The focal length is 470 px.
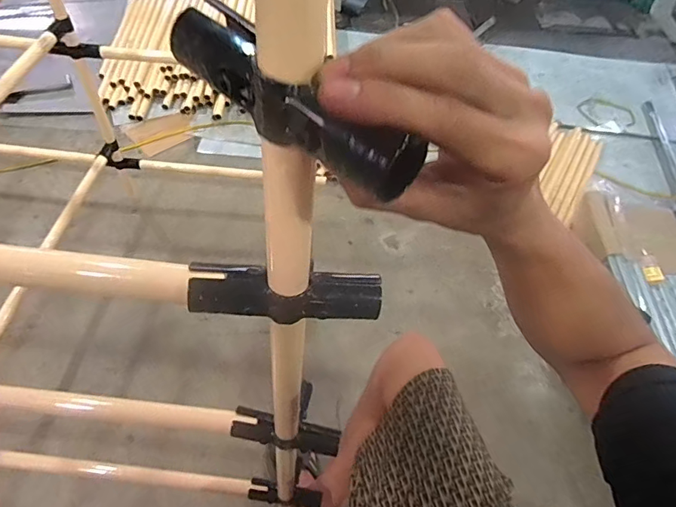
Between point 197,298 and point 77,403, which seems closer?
point 197,298

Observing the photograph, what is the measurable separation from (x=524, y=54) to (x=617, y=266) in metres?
1.146

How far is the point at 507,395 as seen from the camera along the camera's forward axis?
3.814 feet

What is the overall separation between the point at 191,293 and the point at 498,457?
104.5cm

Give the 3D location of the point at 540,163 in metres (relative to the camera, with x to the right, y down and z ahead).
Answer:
(0.084, -0.037, 0.196)

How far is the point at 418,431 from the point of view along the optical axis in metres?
0.659

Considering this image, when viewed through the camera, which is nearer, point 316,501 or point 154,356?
point 316,501

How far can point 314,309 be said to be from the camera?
0.325m

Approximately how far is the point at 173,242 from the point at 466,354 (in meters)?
0.891

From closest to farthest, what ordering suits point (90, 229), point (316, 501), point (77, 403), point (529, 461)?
point (77, 403), point (316, 501), point (529, 461), point (90, 229)

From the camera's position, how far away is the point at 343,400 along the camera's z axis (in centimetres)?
113.4

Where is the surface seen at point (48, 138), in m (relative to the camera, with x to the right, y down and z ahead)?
(-1.012, -0.402, 1.647)

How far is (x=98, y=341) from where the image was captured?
1174mm

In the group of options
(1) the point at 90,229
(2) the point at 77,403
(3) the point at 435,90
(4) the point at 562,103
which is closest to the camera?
(3) the point at 435,90

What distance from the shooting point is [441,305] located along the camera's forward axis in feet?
4.163

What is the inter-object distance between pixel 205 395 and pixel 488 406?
0.699 meters

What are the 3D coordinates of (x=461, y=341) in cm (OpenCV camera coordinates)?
(32.6, 23.3, 124.3)

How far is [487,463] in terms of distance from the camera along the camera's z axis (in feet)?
2.091

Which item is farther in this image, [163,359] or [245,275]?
[163,359]

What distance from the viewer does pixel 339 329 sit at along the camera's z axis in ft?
4.216

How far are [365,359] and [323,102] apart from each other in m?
1.084

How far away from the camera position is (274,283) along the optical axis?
31.2 centimetres

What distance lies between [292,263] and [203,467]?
2.981 feet
